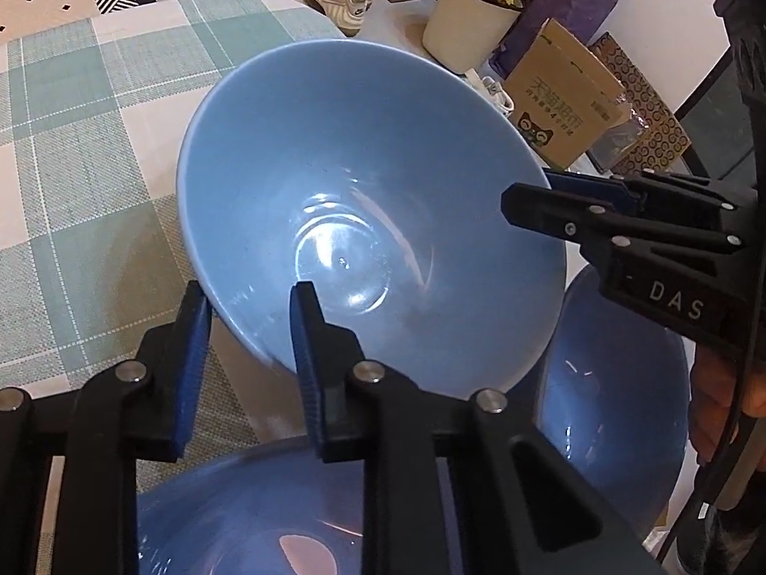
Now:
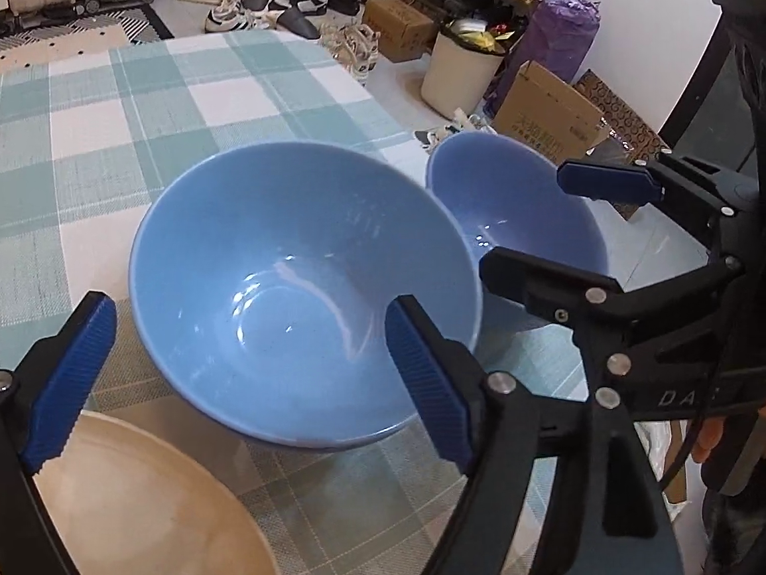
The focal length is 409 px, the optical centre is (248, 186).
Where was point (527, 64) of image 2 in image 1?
[547, 23]
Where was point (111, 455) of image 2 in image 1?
out of view
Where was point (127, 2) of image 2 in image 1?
out of view
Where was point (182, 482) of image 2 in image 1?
out of view
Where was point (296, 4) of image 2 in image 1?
out of view
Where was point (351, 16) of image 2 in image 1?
out of view
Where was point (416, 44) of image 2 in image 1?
out of view
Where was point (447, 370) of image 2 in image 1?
on the gripper
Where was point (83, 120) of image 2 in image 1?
out of view
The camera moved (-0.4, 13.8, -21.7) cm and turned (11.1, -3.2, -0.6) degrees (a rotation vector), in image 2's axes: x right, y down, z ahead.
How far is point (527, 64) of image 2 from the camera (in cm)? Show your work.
Same point in image 1: (547, 23)
Lens distortion: too large to triangulate
Depth ≈ 127.9 cm
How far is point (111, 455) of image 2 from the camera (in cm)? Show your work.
Same point in image 1: out of view, so can't triangulate
Depth ≈ 21.0 cm
